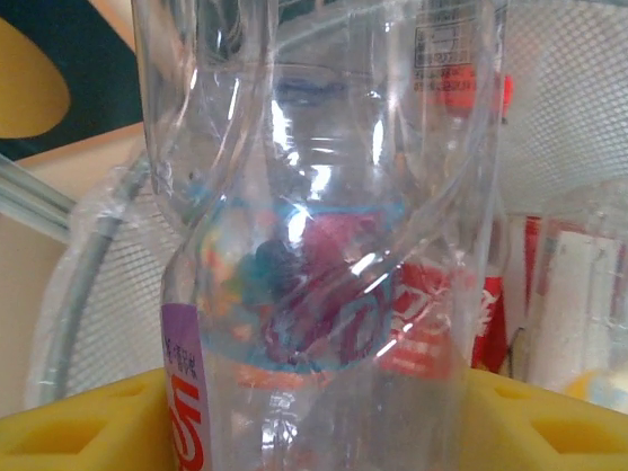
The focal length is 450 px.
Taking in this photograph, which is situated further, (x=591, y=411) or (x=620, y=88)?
(x=620, y=88)

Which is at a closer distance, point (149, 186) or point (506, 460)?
point (506, 460)

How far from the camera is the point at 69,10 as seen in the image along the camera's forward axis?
33.1 cm

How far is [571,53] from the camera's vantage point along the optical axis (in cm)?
17.1

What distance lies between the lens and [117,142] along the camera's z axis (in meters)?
0.473

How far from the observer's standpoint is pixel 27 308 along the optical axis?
0.503 m

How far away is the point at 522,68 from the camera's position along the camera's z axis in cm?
18.6

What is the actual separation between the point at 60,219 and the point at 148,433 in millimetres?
561

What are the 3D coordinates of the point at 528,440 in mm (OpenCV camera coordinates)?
(31, 29, 64)

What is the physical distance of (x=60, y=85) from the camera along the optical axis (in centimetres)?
39.5

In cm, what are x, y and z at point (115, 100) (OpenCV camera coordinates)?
(-18.9, -12.8, 41.9)

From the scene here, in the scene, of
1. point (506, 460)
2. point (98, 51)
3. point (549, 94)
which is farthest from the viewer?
point (98, 51)

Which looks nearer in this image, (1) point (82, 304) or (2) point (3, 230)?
(1) point (82, 304)

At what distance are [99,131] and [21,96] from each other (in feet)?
0.240

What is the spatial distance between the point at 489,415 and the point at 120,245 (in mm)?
154

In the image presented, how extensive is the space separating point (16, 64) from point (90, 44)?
71mm

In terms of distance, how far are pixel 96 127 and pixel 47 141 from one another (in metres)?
0.060

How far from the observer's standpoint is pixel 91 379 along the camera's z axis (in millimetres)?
165

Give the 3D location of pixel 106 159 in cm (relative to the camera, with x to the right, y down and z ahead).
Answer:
(-23.4, -8.6, 49.8)

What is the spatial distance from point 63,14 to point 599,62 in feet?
1.172

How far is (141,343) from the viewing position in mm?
186

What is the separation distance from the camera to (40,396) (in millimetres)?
153

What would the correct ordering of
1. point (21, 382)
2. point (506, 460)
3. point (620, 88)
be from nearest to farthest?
point (506, 460)
point (620, 88)
point (21, 382)
